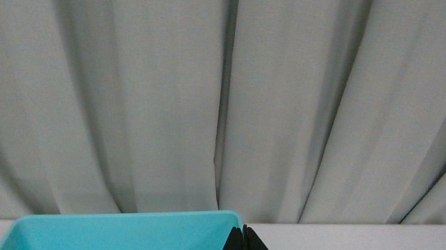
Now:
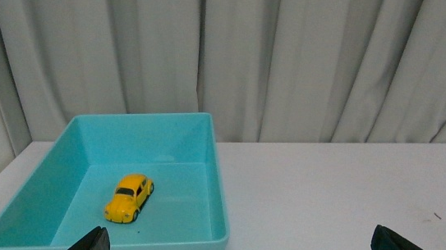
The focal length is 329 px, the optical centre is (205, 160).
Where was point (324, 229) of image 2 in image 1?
out of view
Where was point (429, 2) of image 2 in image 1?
out of view
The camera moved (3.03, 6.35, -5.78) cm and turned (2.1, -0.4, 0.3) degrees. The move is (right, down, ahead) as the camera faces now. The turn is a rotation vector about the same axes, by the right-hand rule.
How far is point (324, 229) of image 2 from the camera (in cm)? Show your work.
Same point in image 1: out of view, so can't triangulate
Estimated depth ≈ 47.0 cm
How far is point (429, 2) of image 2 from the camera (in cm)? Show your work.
Same point in image 1: out of view, so can't triangulate
Estimated depth ≈ 51.8 cm
